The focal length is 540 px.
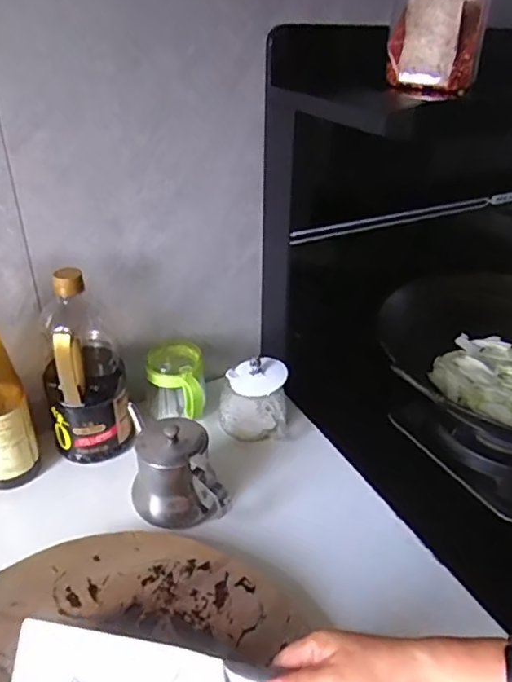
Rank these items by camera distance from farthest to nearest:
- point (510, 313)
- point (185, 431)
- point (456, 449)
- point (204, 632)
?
point (510, 313)
point (456, 449)
point (185, 431)
point (204, 632)

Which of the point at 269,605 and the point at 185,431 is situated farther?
the point at 185,431

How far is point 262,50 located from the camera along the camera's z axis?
67.0 cm

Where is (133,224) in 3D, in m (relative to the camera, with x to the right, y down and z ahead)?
(-0.159, -0.152, 0.710)

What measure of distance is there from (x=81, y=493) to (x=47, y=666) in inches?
12.03

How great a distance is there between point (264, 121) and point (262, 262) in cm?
21.5

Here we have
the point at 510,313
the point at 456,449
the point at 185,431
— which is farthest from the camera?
the point at 510,313

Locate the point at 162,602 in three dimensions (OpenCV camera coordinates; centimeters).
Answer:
(-8.9, 25.0, 53.6)

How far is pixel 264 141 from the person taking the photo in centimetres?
71.9

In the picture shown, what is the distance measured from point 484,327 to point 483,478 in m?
0.254

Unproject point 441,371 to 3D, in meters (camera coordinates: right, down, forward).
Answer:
(0.265, 0.044, 0.765)

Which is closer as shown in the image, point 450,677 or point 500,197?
point 450,677

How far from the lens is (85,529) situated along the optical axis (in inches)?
29.93

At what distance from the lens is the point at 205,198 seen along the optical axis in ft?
2.405

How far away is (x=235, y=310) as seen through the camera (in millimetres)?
855

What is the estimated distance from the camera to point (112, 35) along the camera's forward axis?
585mm

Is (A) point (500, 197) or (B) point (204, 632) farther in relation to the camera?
(A) point (500, 197)

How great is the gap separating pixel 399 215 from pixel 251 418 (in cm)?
39.2

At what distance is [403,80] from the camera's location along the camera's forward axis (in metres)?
0.615

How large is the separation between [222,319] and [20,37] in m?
0.448

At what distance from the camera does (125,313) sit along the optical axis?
77.8 cm

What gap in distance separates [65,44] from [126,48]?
0.208ft

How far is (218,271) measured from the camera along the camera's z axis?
806 mm
